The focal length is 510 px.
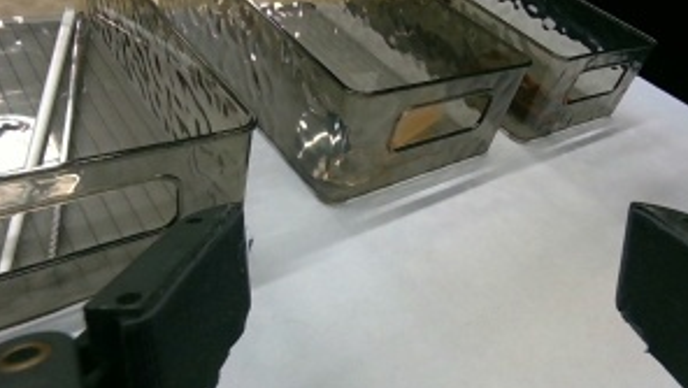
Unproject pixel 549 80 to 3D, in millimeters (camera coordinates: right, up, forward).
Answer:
(150, 83, 354)

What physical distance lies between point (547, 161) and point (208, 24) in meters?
0.268

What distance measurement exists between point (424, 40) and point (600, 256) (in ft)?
0.695

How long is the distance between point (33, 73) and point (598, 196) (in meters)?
0.390

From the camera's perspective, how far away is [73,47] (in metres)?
0.360

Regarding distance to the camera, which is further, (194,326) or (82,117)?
(82,117)

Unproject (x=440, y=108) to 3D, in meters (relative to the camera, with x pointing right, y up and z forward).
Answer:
(0.065, 0.058, 0.333)

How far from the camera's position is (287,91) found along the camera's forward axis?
295mm

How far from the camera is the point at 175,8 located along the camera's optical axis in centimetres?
39.6

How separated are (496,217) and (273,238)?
142 mm

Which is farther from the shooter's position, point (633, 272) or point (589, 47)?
point (589, 47)

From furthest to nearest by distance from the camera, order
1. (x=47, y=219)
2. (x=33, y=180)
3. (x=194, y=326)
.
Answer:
1. (x=47, y=219)
2. (x=33, y=180)
3. (x=194, y=326)

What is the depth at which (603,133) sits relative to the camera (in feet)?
1.420

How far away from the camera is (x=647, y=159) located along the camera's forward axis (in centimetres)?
41.3

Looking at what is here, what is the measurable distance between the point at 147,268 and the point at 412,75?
0.378 metres

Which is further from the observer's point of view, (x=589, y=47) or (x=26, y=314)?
(x=589, y=47)

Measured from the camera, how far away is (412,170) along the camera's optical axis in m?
0.320

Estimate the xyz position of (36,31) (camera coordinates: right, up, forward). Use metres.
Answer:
(-0.212, 0.113, 0.370)

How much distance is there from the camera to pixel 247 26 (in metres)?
0.311

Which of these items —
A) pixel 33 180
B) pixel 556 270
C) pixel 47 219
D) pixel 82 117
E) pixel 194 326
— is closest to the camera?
pixel 194 326

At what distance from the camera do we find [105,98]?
328 mm

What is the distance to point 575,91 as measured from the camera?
384 mm

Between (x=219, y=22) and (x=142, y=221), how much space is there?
152mm
